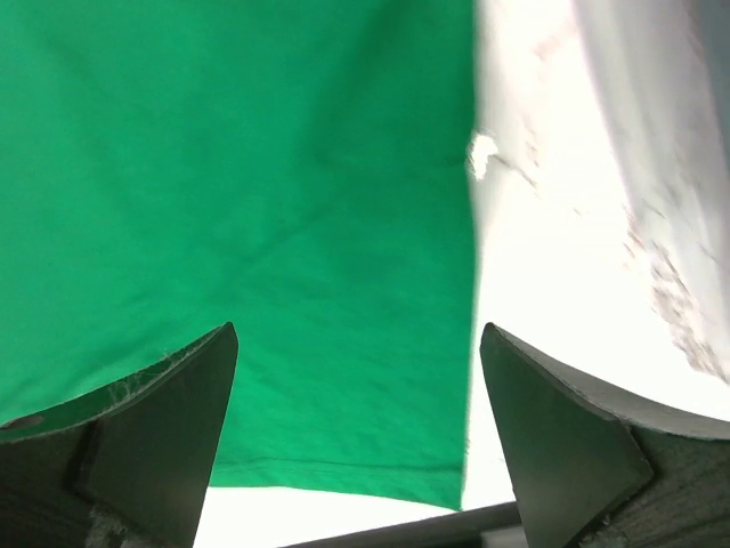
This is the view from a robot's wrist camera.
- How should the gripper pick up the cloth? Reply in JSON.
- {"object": "green cloth", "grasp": "pinch a free edge or corner", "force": "gentle but firm", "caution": "lift slowly so it doesn't snag or bunch up"}
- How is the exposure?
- Overexposed in the white areas
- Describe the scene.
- A green cloth with soft creases lies over a bright white surface, covering most of the left and middle of the view. Two dark gripper fingers reach in from the lower corners. On the right is a pale strip with worn, brownish marks, and a dark bar runs along the bottom.
